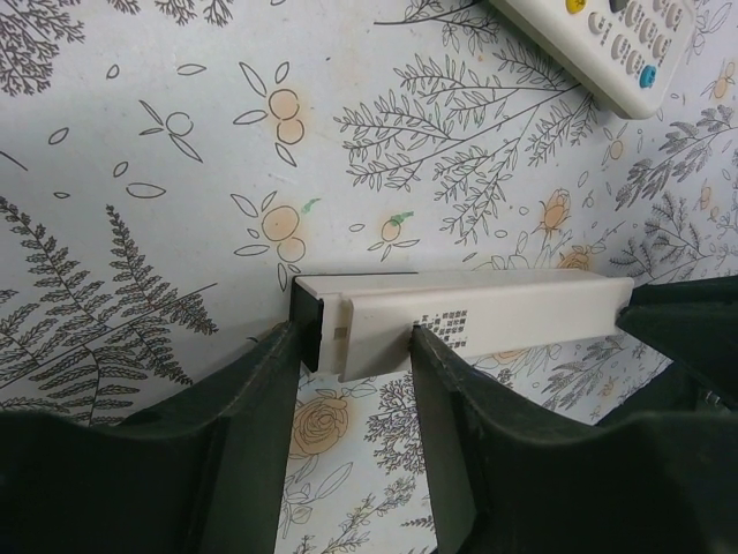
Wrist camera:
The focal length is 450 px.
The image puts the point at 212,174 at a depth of thirteen centimetres.
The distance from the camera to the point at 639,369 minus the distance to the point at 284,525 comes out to eleven centimetres.
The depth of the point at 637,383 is thirty centimetres.
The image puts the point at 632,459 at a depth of three centimetres.
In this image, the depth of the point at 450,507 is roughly eight centimetres.
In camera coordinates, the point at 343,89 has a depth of fifteen centimetres.
